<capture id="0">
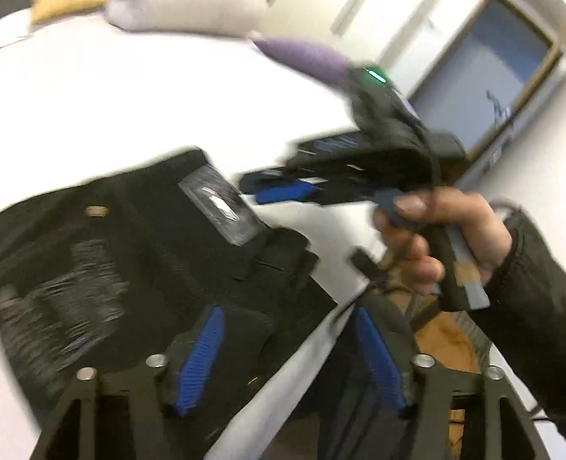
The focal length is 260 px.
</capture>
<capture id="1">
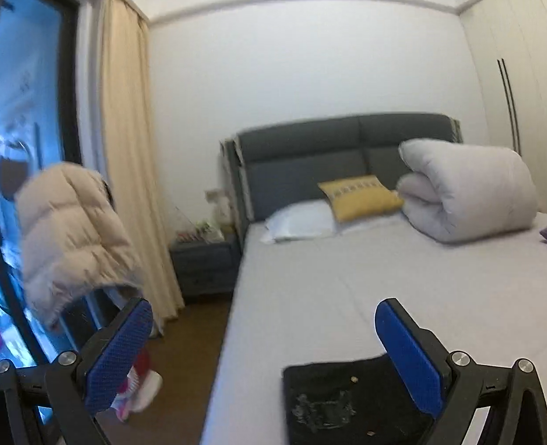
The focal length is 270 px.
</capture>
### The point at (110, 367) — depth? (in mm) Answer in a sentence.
In camera coordinates, the point at (110, 367) has a depth of 71 mm.

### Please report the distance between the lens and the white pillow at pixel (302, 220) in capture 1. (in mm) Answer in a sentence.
In camera coordinates, the white pillow at pixel (302, 220) in capture 1 has a depth of 1645 mm.

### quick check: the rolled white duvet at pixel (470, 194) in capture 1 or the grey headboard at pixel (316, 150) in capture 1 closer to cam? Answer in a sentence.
Between the rolled white duvet at pixel (470, 194) in capture 1 and the grey headboard at pixel (316, 150) in capture 1, the lens is nearest to the rolled white duvet.

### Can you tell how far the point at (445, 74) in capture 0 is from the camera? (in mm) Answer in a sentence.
Along the camera's viewing axis, the point at (445, 74) in capture 0 is 1704 mm out.

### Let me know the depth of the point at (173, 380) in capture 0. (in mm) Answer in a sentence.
The scene depth at the point at (173, 380) in capture 0 is 66 mm.

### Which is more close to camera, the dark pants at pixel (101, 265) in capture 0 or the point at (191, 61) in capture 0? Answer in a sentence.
Of the point at (191, 61) in capture 0 and the dark pants at pixel (101, 265) in capture 0, the one nearer the lens is the dark pants at pixel (101, 265) in capture 0.

